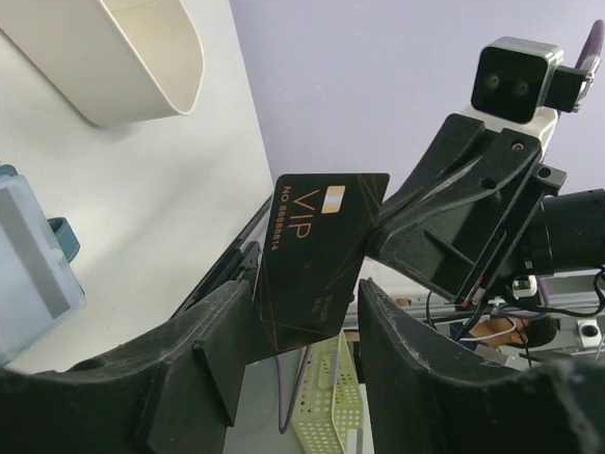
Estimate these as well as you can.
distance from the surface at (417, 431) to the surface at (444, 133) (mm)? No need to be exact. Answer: 211 mm
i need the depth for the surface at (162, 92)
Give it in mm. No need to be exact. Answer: 301 mm
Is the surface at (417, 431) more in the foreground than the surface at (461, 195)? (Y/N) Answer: Y
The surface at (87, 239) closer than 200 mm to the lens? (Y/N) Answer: N
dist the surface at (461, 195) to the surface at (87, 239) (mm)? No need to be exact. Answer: 275 mm
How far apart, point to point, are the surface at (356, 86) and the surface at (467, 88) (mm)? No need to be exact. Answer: 191 mm
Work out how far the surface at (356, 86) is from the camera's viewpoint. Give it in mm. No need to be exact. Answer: 726 mm
